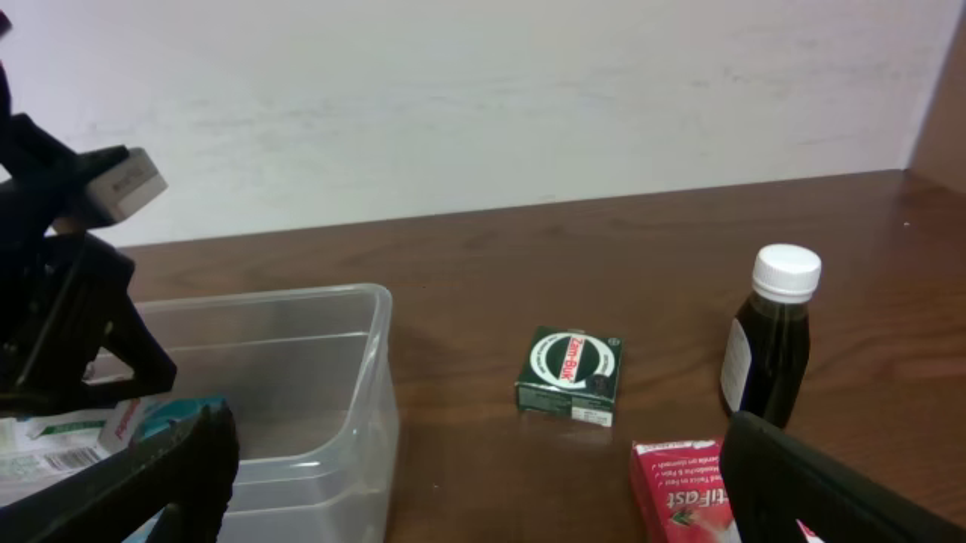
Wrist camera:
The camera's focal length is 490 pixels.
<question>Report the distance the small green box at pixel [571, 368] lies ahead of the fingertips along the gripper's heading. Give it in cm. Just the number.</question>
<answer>19</answer>
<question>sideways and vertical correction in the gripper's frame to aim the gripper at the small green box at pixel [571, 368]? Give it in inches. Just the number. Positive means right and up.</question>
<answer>2, -5</answer>
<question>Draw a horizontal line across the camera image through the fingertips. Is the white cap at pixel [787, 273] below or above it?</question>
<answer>above</answer>
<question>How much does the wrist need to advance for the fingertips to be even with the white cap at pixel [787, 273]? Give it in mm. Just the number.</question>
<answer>154</answer>
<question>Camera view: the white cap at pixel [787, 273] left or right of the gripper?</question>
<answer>right</answer>
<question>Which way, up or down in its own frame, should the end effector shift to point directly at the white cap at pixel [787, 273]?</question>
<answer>down</answer>
